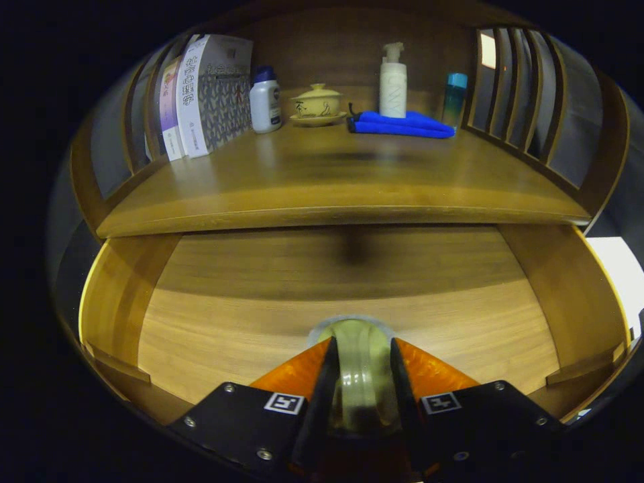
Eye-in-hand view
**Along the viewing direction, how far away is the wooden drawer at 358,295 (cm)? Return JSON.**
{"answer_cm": 18.9}

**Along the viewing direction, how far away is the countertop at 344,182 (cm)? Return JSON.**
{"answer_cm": 13.7}

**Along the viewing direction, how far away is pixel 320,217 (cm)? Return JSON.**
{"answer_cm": 11.9}

